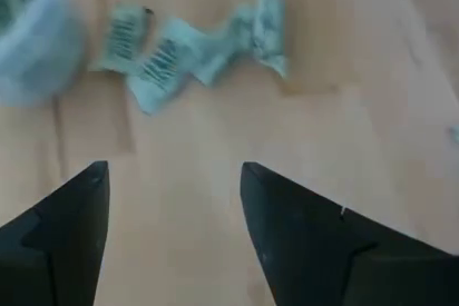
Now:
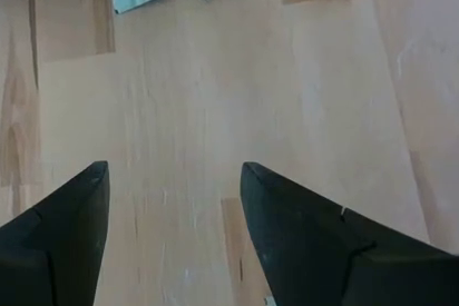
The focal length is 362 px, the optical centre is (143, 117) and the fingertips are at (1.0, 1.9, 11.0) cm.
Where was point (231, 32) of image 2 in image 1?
[236, 123]
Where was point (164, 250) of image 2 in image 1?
out of view
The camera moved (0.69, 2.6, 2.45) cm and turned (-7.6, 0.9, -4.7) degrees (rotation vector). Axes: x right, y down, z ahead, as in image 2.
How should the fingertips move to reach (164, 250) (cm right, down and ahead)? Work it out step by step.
Same point in image 1: out of view, so can't triangulate
Depth by eye ≈ 17.0 cm
Right of the camera = (x - centre x) · depth / focal length = (164 - 143) · 17.0 / 362 = 1.0 cm
Down from the camera = (y - centre y) · depth / focal length = (250 - 117) · 17.0 / 362 = 6.2 cm
Offset = (right, down, depth) - fingertips = (1.0, 6.2, 17.0) - (1.0, 1.9, 11.0) = (0.0, 4.3, 6.0) cm
Between the fingers? no
